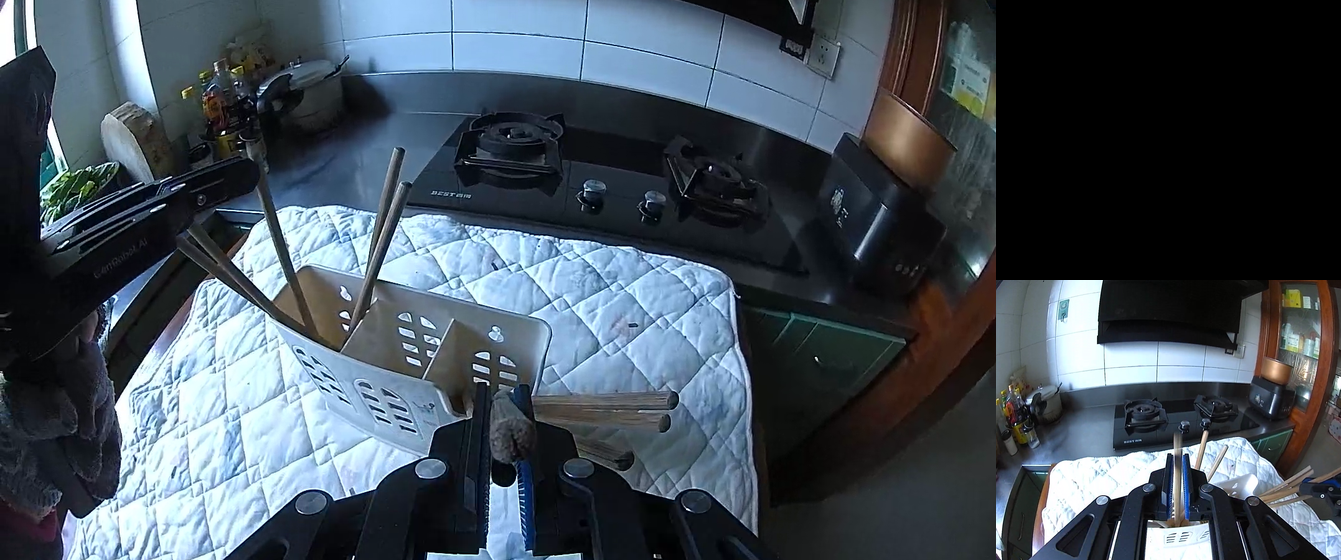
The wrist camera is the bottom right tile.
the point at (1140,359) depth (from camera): 855 mm
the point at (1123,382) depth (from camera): 896 mm
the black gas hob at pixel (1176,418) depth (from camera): 771 mm
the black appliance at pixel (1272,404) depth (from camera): 752 mm
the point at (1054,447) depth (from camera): 506 mm
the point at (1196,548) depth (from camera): 224 mm
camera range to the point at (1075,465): 411 mm
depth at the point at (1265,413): 805 mm
